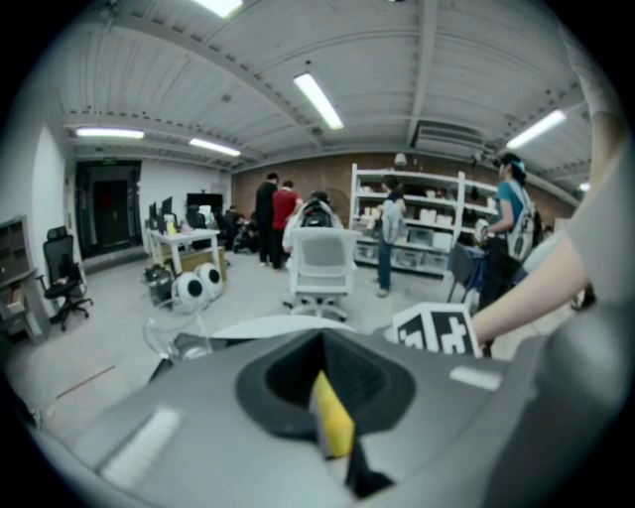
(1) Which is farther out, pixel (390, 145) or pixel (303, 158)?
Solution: pixel (303, 158)
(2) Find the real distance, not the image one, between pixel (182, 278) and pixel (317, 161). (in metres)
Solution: 3.64
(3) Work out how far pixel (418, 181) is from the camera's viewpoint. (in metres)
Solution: 2.34
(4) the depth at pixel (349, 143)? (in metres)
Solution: 3.06
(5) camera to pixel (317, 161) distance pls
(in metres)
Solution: 3.37
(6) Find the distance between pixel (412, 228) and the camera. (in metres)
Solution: 2.44
